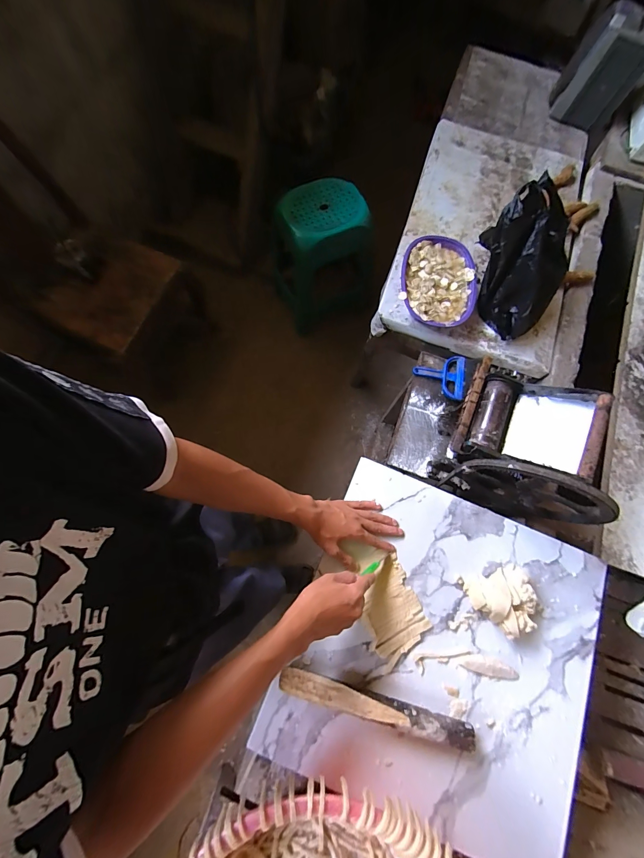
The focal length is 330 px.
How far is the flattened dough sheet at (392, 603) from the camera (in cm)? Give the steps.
Edge pixels: (394, 554), (393, 665)
Real size ≈ 19.3 cm
Apparent size = √((394 − 393)² + (665 − 554)²) = 111 px
Depth = focal length × real size ÷ apparent size = 330 × 19.3 ÷ 111 = 57.4 cm
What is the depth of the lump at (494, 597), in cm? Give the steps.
Edge pixels: (490, 573), (521, 636)
Real size ≈ 12.2 cm
Apparent size = √((521 − 490)² + (636 − 573)²) = 70 px
Depth = focal length × real size ÷ apparent size = 330 × 12.2 ÷ 70 = 57.5 cm
